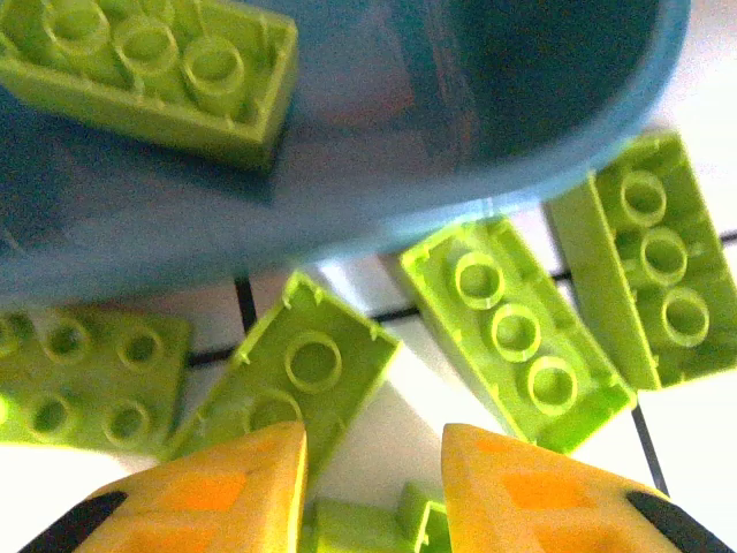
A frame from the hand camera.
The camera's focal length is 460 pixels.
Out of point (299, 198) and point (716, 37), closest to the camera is point (299, 198).
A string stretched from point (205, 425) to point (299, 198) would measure 6.1 centimetres.
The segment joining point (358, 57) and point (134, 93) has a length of 6.3 centimetres.
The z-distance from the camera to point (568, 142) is 6.6 centimetres.
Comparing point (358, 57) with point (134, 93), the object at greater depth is point (358, 57).
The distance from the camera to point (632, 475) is 12.5 centimetres.
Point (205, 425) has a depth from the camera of 10.3 centimetres.
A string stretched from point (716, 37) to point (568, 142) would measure 14.2 centimetres.
